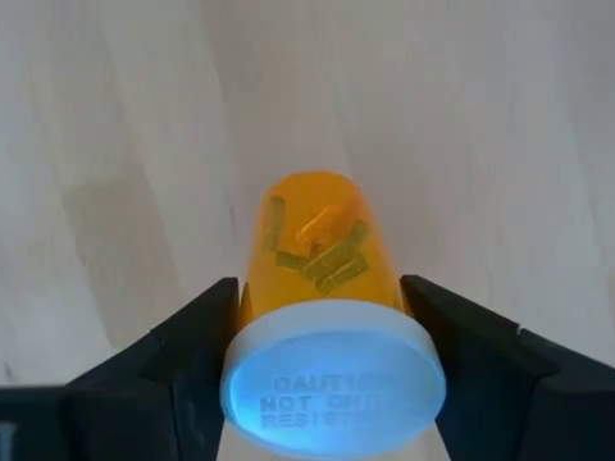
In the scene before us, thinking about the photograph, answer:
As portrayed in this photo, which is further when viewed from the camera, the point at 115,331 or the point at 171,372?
the point at 115,331

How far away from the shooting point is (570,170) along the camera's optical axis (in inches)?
7.27

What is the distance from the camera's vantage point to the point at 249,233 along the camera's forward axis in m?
0.196

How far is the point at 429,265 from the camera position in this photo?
19.3 centimetres

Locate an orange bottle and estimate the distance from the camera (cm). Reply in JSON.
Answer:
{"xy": [320, 261], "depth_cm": 9.5}

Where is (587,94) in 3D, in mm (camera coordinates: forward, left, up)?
(181, -118, 58)

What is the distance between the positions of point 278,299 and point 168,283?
13.3cm

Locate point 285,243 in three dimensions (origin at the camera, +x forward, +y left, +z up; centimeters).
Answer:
(10.4, 0.6, -0.3)

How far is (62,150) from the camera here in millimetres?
201

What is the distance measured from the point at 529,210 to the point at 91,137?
20.9 cm

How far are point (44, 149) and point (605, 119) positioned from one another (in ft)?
0.855

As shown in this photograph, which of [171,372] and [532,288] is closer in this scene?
[171,372]

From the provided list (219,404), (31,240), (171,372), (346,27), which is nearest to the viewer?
(171,372)

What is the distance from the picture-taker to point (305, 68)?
188mm

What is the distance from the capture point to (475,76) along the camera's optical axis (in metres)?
0.183

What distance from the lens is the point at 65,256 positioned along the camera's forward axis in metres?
0.206

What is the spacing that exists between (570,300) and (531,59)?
106mm

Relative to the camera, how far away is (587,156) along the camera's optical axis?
0.602 feet
